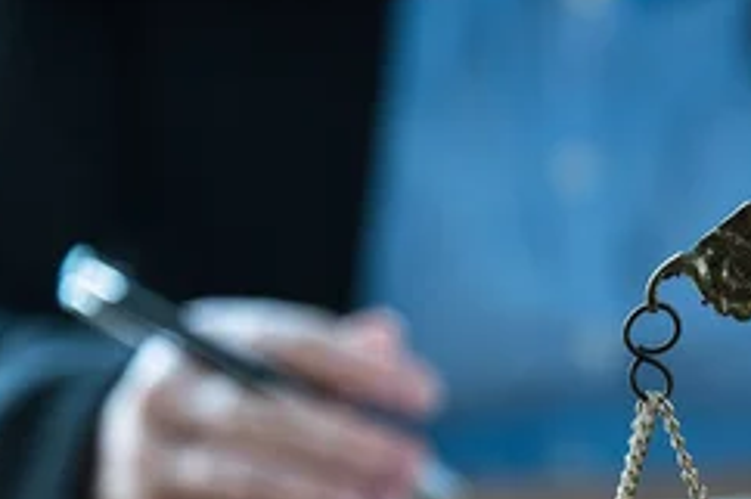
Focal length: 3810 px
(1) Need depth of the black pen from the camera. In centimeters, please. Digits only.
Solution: 117
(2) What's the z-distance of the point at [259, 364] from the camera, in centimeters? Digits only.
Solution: 118
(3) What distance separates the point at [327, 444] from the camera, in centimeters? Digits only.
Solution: 116
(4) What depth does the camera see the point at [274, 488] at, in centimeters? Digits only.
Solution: 116
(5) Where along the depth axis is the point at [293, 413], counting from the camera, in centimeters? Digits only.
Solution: 117
